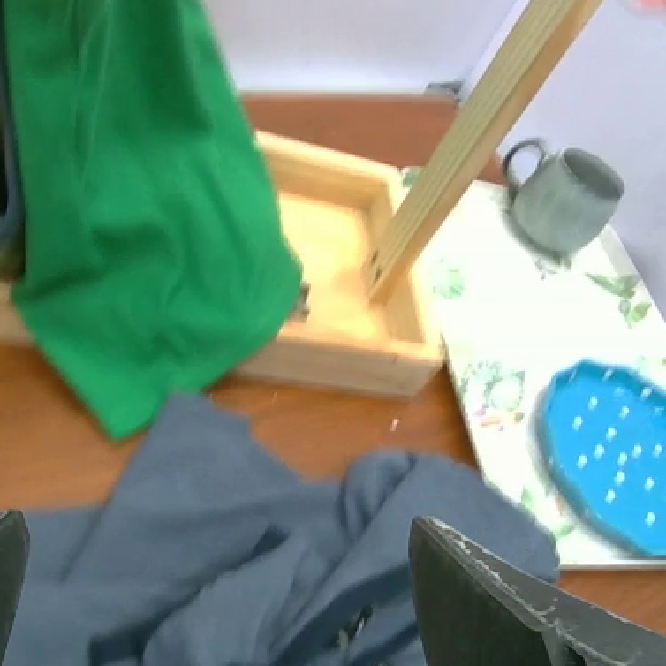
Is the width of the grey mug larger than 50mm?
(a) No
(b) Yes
b

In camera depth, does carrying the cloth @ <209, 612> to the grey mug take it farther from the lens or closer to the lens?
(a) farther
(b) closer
a

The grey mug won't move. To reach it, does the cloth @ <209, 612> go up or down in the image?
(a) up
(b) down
a

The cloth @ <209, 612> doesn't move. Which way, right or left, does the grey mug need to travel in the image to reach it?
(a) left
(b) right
a

